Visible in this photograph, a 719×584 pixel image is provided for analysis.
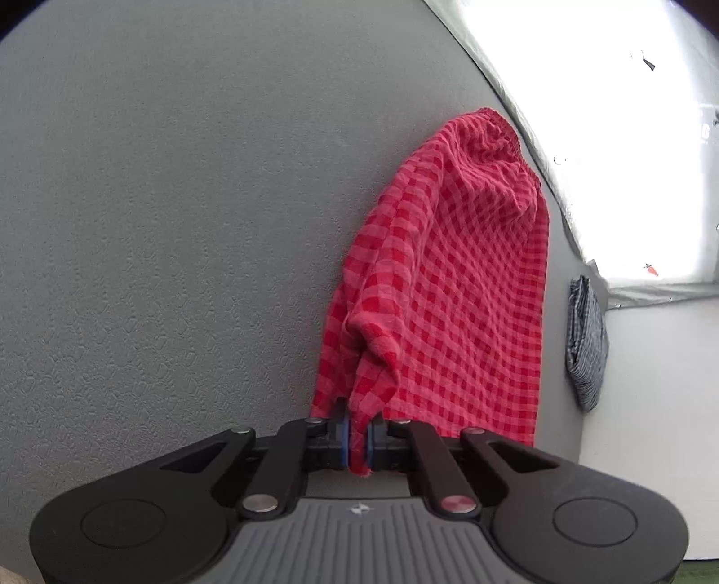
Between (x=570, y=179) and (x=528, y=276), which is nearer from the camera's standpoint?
(x=528, y=276)

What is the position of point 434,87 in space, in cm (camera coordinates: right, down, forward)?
(8.3, -25.8, 28.8)

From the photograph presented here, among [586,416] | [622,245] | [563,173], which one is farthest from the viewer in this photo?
[586,416]

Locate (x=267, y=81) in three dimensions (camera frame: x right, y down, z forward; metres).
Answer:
(-0.054, -0.146, 0.155)

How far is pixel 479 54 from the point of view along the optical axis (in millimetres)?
380

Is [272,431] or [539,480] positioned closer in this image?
[539,480]

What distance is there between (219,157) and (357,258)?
89 mm

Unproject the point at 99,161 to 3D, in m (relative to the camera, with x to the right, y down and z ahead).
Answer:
(-0.111, -0.071, 0.098)

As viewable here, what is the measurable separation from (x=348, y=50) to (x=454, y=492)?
0.967 feet

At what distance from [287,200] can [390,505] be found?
15.4 cm

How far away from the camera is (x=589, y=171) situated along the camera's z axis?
1.693ft

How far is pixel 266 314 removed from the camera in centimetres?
15.7

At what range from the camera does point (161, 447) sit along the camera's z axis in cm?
11.8

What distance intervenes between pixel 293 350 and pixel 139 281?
3.25 inches

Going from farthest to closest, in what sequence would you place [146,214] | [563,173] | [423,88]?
1. [563,173]
2. [423,88]
3. [146,214]

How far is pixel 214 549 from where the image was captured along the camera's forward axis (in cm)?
4.5

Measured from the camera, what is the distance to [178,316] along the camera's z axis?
0.127m

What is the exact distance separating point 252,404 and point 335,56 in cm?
24.8

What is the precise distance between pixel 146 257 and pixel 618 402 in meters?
0.949

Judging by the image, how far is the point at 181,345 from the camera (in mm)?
128

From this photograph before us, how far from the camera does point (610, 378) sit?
0.692 m

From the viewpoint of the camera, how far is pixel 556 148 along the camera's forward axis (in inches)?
20.30

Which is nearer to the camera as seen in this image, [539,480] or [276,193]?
[539,480]
